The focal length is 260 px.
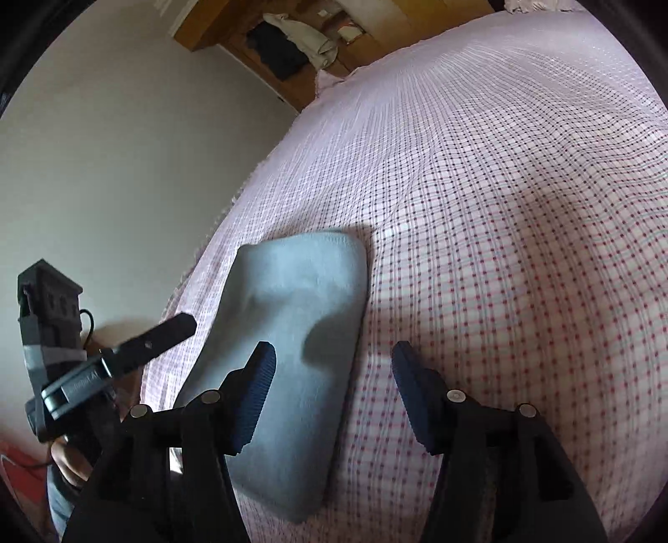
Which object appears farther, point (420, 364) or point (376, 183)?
point (376, 183)

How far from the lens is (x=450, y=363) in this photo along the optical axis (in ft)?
0.336

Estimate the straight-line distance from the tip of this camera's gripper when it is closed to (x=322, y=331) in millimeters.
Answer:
26

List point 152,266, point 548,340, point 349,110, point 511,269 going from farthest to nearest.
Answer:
point 152,266 > point 349,110 > point 511,269 > point 548,340

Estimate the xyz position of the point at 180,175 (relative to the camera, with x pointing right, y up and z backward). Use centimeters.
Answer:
(-119.1, 81.1, -160.4)

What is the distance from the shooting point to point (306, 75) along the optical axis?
7.825 feet

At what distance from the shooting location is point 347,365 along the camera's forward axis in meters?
0.138

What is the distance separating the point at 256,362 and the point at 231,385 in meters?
0.019

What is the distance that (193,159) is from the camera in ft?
5.615

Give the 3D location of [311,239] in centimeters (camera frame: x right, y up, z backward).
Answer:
(-1.7, 3.1, -19.5)

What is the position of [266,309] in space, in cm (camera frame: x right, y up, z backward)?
(-5.3, -2.4, -19.8)

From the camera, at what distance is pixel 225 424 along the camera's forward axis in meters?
0.068

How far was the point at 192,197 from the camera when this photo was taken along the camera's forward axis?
5.480ft

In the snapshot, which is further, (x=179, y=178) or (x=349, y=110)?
(x=179, y=178)

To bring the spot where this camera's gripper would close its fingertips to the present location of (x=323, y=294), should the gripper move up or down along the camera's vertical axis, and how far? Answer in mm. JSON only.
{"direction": "up", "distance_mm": 26}

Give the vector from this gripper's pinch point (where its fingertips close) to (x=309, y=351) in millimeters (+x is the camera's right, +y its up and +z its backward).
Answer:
(-15, -7, -20)

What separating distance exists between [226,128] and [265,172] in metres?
1.925

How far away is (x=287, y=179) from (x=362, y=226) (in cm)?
32.7

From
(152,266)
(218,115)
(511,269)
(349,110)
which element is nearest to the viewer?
(511,269)

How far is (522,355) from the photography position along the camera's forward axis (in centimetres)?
8.0

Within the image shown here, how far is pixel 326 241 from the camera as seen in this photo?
0.187m

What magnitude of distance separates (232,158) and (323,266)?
233.4 centimetres

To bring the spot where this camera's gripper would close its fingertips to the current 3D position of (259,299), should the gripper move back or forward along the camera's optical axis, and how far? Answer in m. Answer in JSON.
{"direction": "forward", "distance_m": 0.083}

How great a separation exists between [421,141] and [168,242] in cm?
176.0

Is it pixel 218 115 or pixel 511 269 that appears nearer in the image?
pixel 511 269

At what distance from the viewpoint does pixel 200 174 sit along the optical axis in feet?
5.737

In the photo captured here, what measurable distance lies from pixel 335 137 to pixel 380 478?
50.3cm
